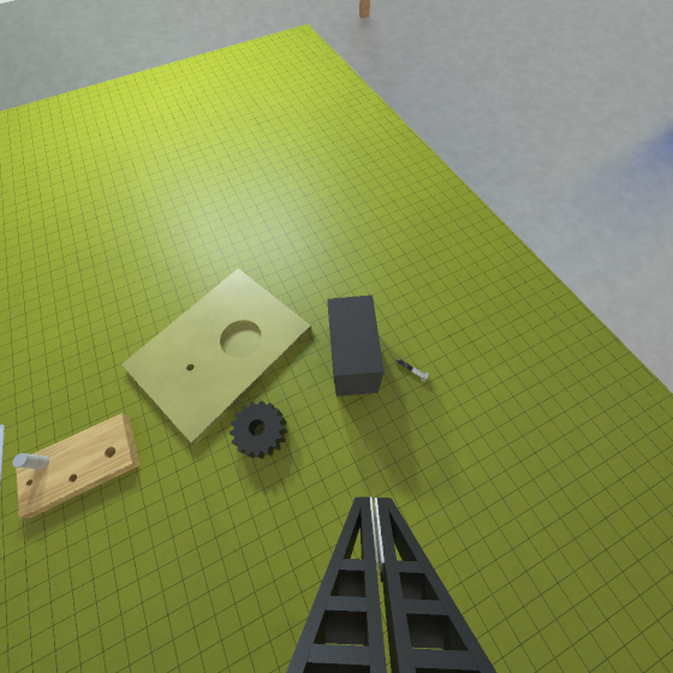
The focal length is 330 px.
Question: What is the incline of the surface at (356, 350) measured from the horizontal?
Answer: 0°

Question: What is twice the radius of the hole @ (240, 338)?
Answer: 4.4 cm

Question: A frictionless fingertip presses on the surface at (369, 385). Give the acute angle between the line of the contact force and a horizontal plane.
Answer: 0°

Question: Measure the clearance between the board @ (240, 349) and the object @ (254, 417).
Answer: 1.4 cm

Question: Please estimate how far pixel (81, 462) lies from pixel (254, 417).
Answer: 15.9 cm

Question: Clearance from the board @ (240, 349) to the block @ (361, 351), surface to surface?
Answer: 2.0 cm

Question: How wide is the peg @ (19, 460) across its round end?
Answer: 1.1 cm

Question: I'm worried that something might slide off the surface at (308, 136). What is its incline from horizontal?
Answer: 0°

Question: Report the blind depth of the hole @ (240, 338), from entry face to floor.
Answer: 0.8 cm

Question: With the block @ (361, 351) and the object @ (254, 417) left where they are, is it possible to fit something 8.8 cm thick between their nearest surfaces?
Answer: no

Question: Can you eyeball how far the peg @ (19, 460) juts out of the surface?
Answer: 2.4 cm

